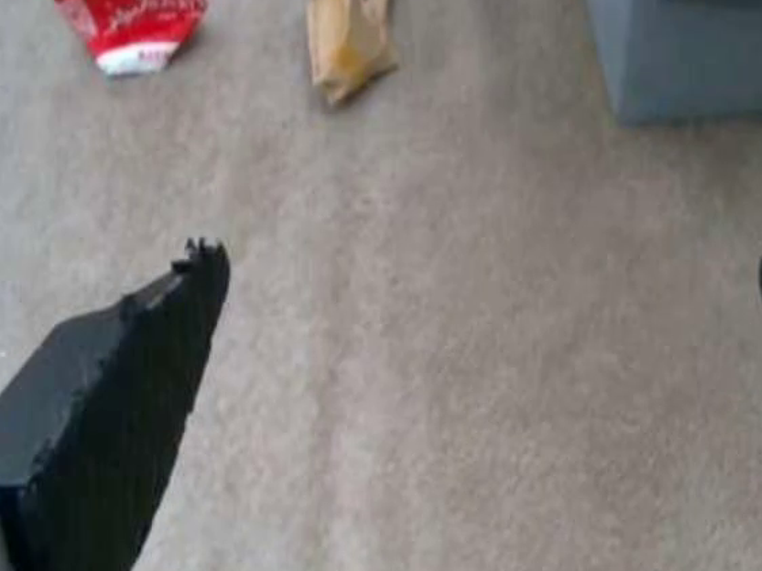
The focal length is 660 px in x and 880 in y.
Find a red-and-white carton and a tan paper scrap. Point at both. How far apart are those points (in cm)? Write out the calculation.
Red-and-white carton: pixel (124, 8), depth ≈ 67.0 cm
Tan paper scrap: pixel (346, 4), depth ≈ 61.4 cm
Offset across the image ≈ 23.6 cm
Depth offset = 67.0 - 61.4 = 5.6 cm
Distance = √(offset across the image² + depth offset²) = √(23.6² + 5.6²) = 24.3 cm
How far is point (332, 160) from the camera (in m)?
0.60
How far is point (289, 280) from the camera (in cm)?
53.8
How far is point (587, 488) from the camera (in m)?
0.43
